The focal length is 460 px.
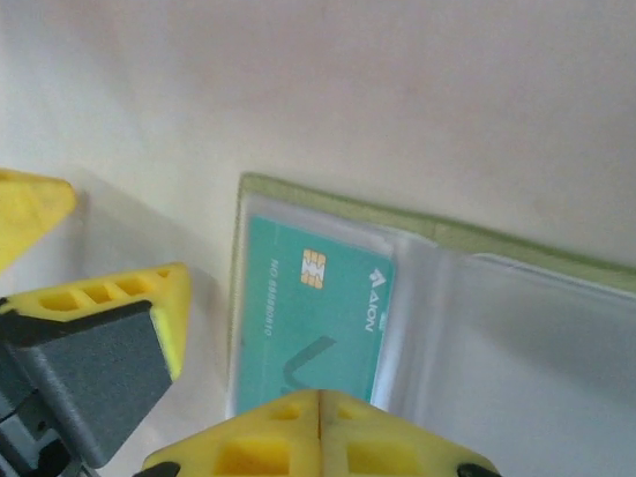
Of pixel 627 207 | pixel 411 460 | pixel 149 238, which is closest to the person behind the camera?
pixel 411 460

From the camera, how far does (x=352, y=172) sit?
13.8cm

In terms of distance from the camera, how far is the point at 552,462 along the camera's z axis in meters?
0.12

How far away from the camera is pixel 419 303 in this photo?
0.416ft

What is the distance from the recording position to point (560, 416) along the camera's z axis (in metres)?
0.11

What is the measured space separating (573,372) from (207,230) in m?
0.13

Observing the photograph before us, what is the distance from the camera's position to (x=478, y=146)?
0.12 meters

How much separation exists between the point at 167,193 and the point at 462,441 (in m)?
0.15

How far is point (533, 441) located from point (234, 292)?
0.360 ft

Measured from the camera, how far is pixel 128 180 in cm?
20.9

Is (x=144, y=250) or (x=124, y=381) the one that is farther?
(x=144, y=250)

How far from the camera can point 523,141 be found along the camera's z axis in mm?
109

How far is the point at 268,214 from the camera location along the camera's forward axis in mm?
154

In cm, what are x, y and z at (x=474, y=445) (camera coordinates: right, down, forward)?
(4.4, 5.8, 12.5)

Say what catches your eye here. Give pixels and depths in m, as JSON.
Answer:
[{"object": "open card holder", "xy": [523, 343], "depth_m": 0.114}, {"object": "teal credit card", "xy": [315, 320], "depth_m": 0.144}]

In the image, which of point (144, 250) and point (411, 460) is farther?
point (144, 250)

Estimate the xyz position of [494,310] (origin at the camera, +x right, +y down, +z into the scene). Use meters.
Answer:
(0.046, 0.019, 0.117)

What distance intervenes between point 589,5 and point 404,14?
0.142ft
